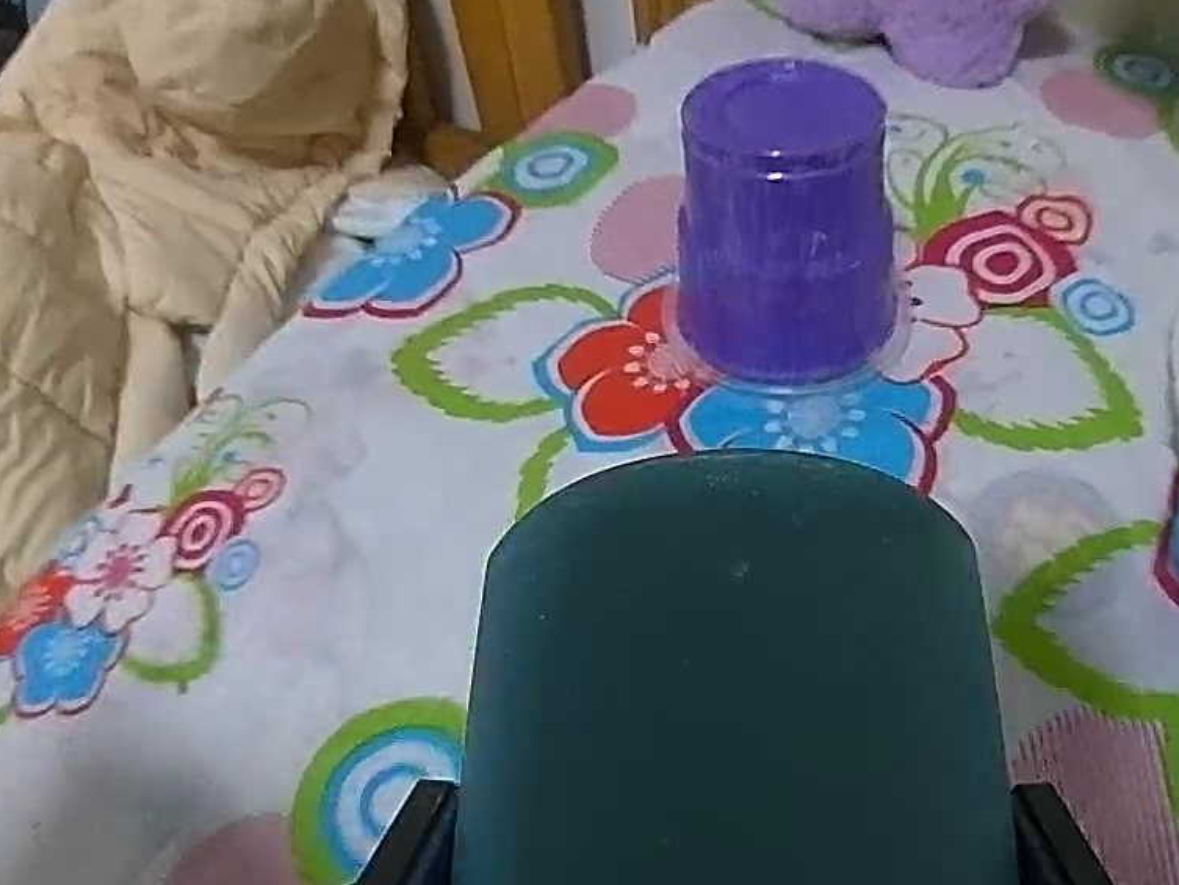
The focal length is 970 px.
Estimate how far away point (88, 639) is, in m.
0.24
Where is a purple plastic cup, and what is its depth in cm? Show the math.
Position in the image: (789, 284)
Edges: (680, 222), (891, 222)
Apparent size = 891 − 680 = 211 px
True size ≈ 5.7 cm
Distance from the camera = focal length × true size / apparent size = 970 × 5.7 / 211 = 26.2 cm
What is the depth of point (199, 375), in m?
0.45
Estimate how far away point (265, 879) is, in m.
0.20
